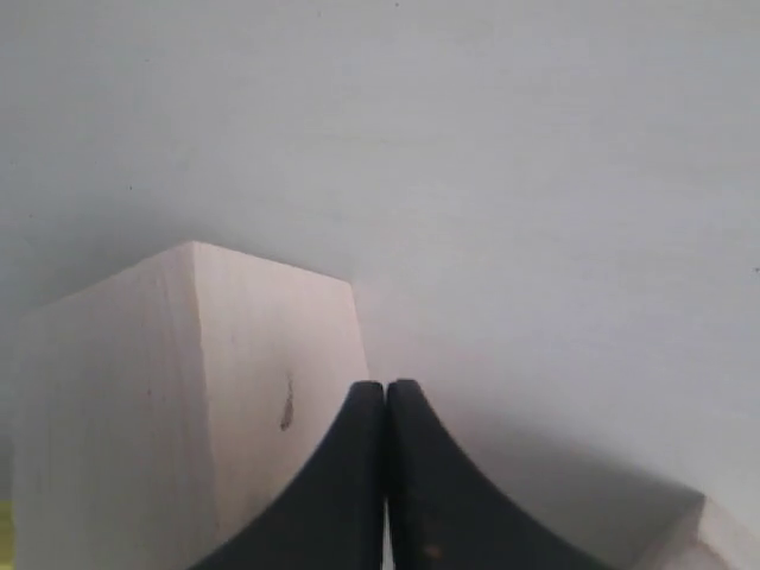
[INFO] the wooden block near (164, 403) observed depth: 6in
